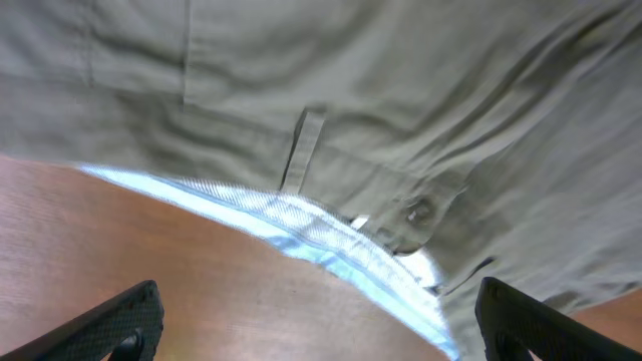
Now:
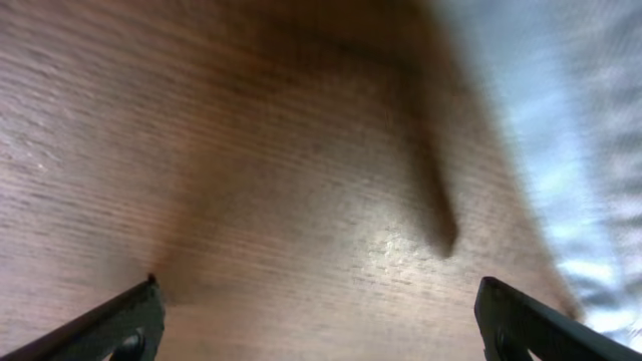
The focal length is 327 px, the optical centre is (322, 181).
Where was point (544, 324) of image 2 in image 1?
on the gripper
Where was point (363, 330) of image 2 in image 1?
[302, 259]
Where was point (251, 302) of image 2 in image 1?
[246, 239]
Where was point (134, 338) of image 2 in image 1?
on the gripper
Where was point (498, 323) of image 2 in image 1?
on the gripper
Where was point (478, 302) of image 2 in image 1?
on the gripper
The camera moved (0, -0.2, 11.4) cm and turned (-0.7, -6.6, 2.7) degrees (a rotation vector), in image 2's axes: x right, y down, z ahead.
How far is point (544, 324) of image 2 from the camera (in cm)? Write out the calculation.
In image 1: it moves with the camera, so can't triangulate
Estimated depth ≈ 6.8 cm
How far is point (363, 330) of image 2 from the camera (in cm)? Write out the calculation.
In image 1: (302, 259)
Lens distortion: small
Without the rotation = (302, 259) rotated by (0.7, 6.6, -2.7) degrees = (343, 255)
Parallax in y = 255 − 330 = -75 px
Pixels from centre = 255 − 181 = 74 px
Depth = (focal length × move down − pixels from centre × move ahead) ÷ parallax = (327 × (-0.2) − 74 × 11.4) ÷ (-75) = (-65.4 − 843.6) ÷ (-75) = -909 ÷ (-75) = 12.1 cm
